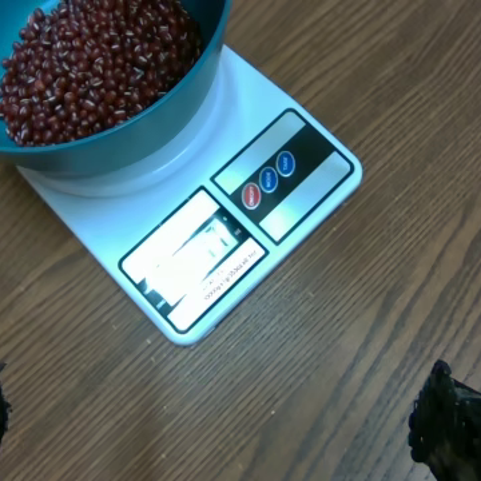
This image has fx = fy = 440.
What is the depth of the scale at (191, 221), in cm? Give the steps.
Physical size ≈ 15.0 cm
Edge pixels: (100, 263), (284, 94)
Size in pixels = √((284 - 100)² + (263 - 94)²) = 250 px
Depth = focal length · physical size / size in pixels = 440 · 15.0 / 250 = 26.4 cm
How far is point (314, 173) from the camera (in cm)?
25.5
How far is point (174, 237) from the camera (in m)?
0.248
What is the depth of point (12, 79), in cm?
25.8
